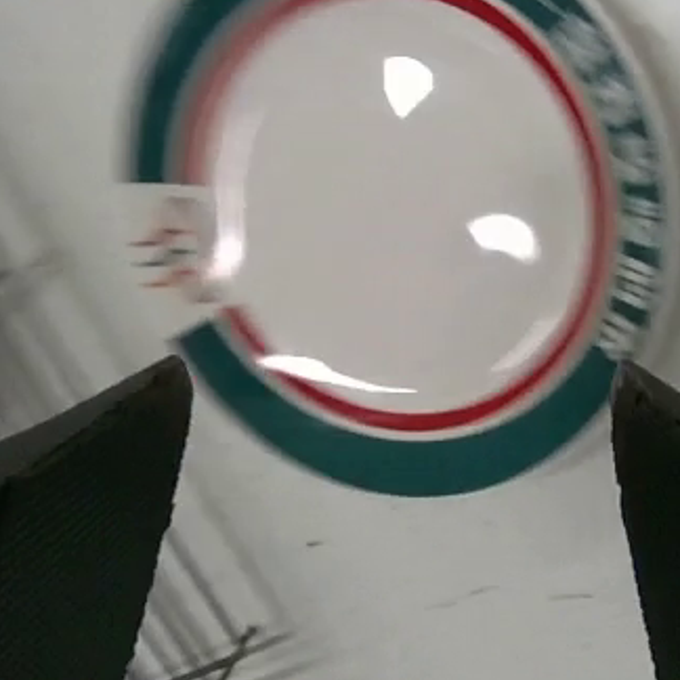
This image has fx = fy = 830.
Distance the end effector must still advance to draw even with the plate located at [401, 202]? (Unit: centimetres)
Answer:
11.0
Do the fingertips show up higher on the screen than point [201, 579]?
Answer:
yes
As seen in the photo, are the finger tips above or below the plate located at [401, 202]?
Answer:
below
